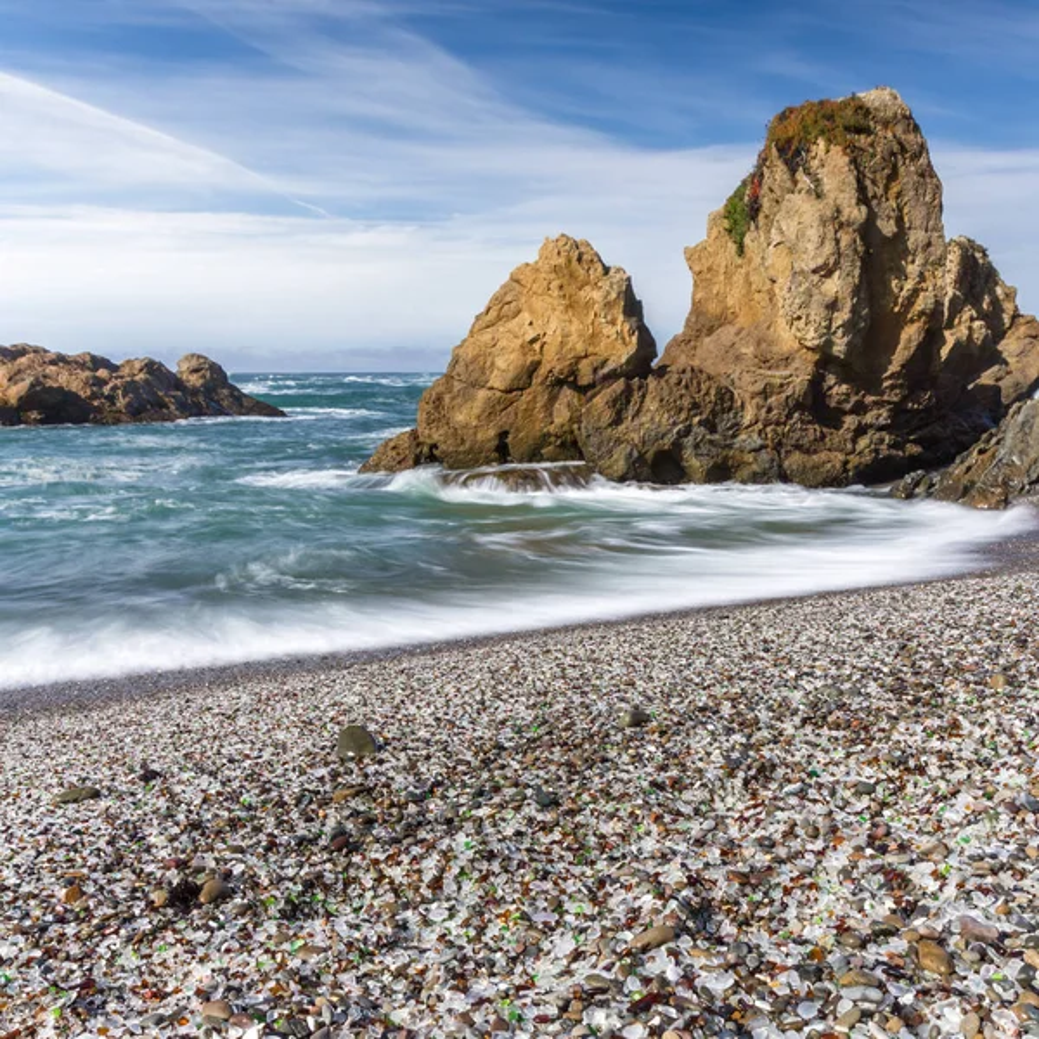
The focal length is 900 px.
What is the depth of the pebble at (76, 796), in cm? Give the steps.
Endpoints: (54, 797), (100, 792)
Physical size ≈ 31.0 cm
Size in pixels = √((100 − 54)² + (797 − 792)²) = 46 px
Distance from the camera = focal length × physical size ÷ size in pixels = 900 × 31.0 ÷ 46 = 606.5 cm
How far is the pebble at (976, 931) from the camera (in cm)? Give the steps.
Endpoints: (958, 922), (999, 939)
Physical size ≈ 19.2 cm
Size in pixels = √((999 − 958)² + (939 − 922)²) = 44 px
Distance from the camera = focal length × physical size ÷ size in pixels = 900 × 19.2 ÷ 44 = 392.7 cm
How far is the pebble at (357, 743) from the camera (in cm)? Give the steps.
Endpoints: (336, 744), (377, 744)
Physical size ≈ 29.8 cm
Size in pixels = 377 − 336 = 41 px
Distance from the camera = focal length × physical size ÷ size in pixels = 900 × 29.8 ÷ 41 = 654.1 cm
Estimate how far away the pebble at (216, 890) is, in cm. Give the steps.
Endpoints: (198, 894), (230, 894)
Physical size ≈ 16.7 cm
Size in pixels = 230 − 198 = 32 px
Distance from the camera = focal length × physical size ÷ size in pixels = 900 × 16.7 ÷ 32 = 469.7 cm
